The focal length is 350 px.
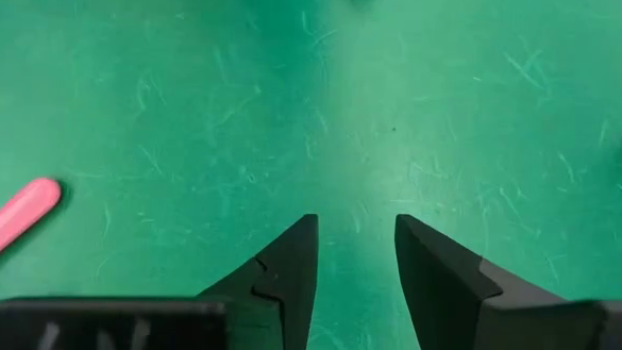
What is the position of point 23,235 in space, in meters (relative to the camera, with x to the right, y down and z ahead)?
(-0.156, 0.033, 0.193)

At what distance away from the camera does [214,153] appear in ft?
0.638

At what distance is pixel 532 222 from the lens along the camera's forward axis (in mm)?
173

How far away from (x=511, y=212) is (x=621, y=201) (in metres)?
0.057

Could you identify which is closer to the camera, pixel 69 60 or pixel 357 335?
pixel 357 335

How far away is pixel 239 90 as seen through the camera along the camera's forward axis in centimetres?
20.1

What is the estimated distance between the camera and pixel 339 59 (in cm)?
20.1

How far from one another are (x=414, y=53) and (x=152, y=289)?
0.193 m

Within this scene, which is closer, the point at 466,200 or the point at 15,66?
the point at 466,200

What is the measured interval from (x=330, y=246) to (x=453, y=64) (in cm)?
12.5

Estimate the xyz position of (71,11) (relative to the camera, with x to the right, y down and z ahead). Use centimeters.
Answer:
(-15.2, -10.4, 22.2)

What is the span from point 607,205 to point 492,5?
5.08 inches

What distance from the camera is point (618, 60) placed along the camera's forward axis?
18.8cm

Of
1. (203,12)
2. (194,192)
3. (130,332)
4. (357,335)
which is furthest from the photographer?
(203,12)

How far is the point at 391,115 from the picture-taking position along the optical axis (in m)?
0.191

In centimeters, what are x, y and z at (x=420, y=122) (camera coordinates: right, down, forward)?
(6.1, -2.9, 18.9)

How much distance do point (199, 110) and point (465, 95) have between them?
0.496 feet

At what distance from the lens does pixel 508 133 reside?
0.603 feet

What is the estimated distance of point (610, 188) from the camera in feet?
0.568

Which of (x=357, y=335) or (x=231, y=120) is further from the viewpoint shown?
(x=231, y=120)

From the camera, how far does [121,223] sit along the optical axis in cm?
19.0

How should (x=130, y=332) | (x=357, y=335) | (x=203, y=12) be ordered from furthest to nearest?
(x=203, y=12)
(x=357, y=335)
(x=130, y=332)
